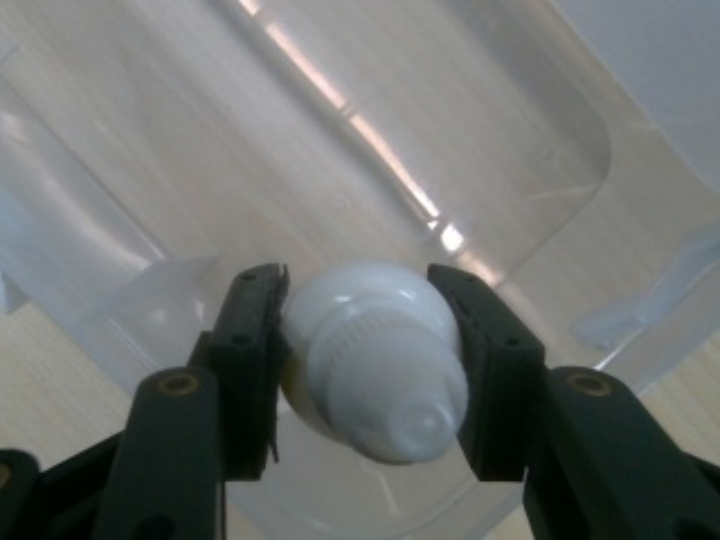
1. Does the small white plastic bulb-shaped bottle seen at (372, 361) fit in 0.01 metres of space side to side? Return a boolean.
false
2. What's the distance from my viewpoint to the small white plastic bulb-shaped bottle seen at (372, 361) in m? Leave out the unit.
0.071
